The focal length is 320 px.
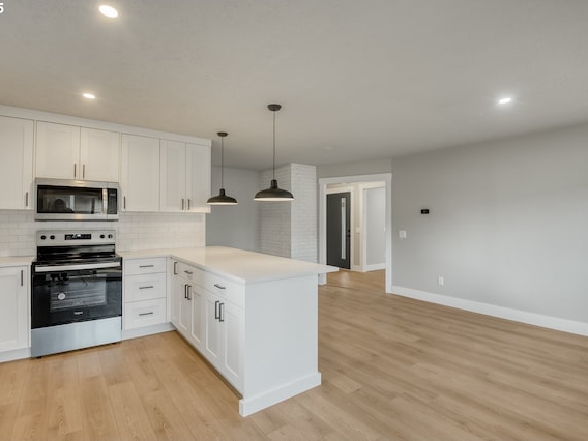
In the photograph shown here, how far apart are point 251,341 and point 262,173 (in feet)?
17.1

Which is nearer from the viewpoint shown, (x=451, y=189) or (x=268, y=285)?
(x=268, y=285)

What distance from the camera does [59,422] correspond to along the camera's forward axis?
209 cm

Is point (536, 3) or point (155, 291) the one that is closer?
point (536, 3)

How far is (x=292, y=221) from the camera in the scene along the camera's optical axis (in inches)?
243

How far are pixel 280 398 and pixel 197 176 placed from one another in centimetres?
302

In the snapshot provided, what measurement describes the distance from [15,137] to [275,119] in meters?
2.67

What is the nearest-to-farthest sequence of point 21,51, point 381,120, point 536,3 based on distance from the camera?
point 536,3, point 21,51, point 381,120

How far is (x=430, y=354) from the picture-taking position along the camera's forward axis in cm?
323

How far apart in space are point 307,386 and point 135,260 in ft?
7.44

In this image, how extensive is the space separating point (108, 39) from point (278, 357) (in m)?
2.44

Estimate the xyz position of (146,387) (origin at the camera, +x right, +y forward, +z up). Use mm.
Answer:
(-1181, 2534, -1338)

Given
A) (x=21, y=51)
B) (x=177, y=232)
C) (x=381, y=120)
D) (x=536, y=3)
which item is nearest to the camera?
(x=536, y=3)

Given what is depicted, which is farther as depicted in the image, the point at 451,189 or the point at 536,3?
the point at 451,189

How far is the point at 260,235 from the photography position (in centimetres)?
708

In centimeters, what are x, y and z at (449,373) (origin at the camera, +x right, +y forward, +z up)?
(137, 285, -135)

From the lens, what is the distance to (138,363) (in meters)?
2.94

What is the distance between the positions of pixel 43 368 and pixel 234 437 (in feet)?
6.81

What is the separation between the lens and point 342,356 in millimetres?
3147

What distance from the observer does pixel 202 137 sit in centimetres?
431

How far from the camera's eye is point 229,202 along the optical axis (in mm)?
3765

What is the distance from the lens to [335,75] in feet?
8.12

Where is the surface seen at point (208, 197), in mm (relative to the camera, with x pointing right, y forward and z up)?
(-1193, 4434, 325)
